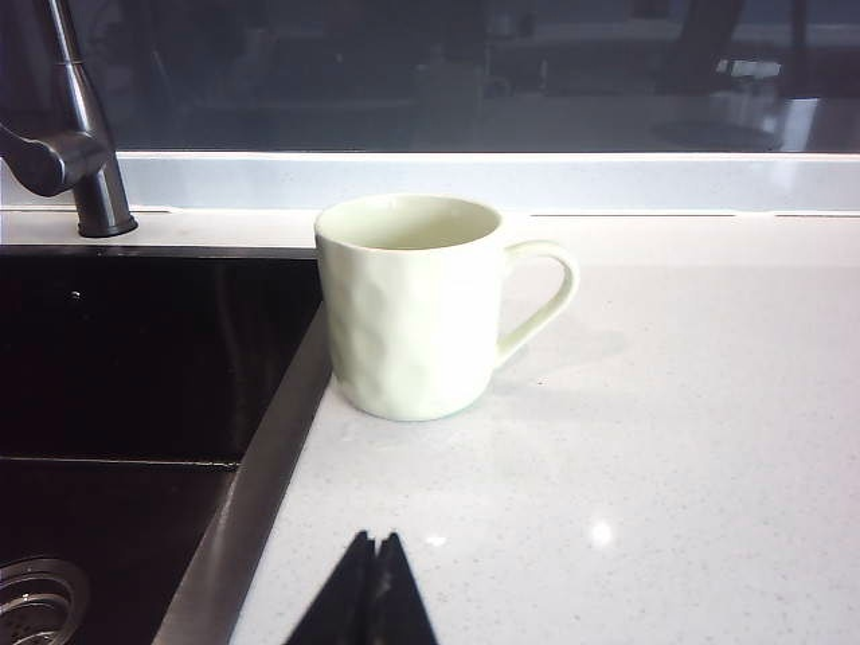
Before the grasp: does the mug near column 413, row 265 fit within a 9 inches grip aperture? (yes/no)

Yes.

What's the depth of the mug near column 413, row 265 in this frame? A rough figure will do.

10 inches.

